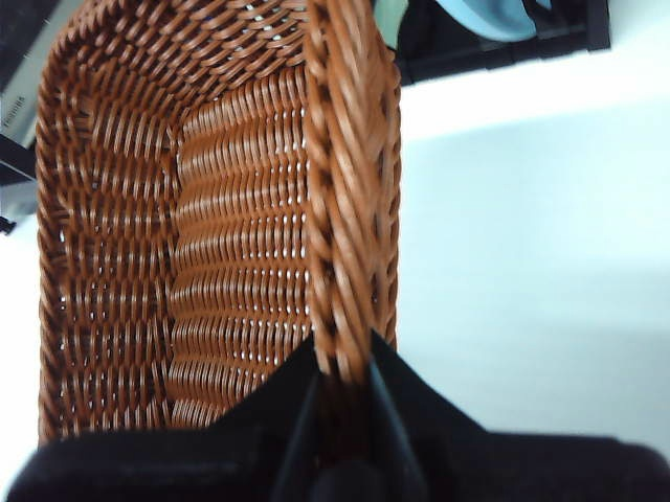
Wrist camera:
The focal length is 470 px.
Q1. Give me the difference in range between the surface at column 3, row 52 and the surface at column 190, row 418, the first being farther.
A1. approx. 0.302m

Q2. The surface at column 423, row 113 — depth?
A2. approx. 0.446m

Q3. Does the surface at column 442, row 113 sit beyond the 0.22m mark from the camera?
A3. yes

Q4. What's the camera's distance to the surface at column 321, row 220?
A4. approx. 0.111m

Q5. Camera distance of the surface at column 401, row 464?
A5. approx. 0.083m

Q6. what depth is the surface at column 324, row 115 at
A6. approx. 0.112m

Q7. Any idea how far the surface at column 401, row 464 is from the surface at column 321, row 220?
A7. approx. 0.055m

Q8. If you measured straight from the surface at column 442, row 113 to the surface at column 423, row 113 with a ruler, what would you get?
A8. approx. 0.020m

